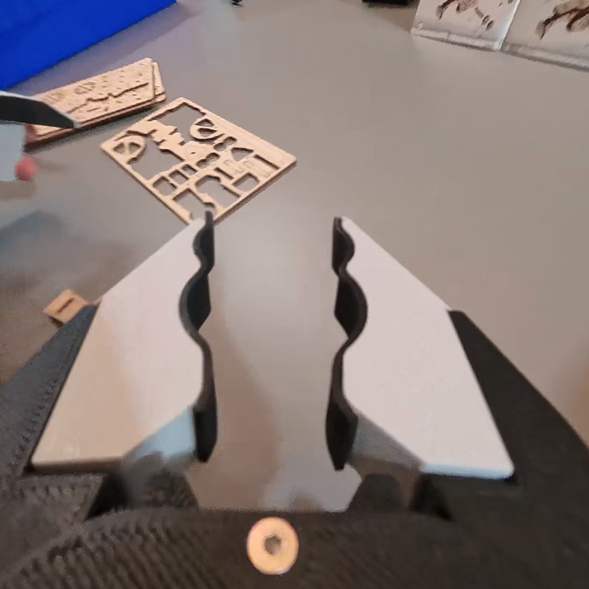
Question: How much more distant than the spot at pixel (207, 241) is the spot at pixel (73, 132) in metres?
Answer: about 0.252 m

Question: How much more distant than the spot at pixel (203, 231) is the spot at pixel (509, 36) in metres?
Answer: about 0.202 m

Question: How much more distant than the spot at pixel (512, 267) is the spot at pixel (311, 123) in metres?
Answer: about 0.101 m

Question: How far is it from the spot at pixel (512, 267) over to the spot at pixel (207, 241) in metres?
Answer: about 0.168 m

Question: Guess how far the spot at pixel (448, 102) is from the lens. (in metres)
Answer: about 0.306 m

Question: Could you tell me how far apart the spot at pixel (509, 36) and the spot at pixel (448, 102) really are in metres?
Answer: about 0.086 m

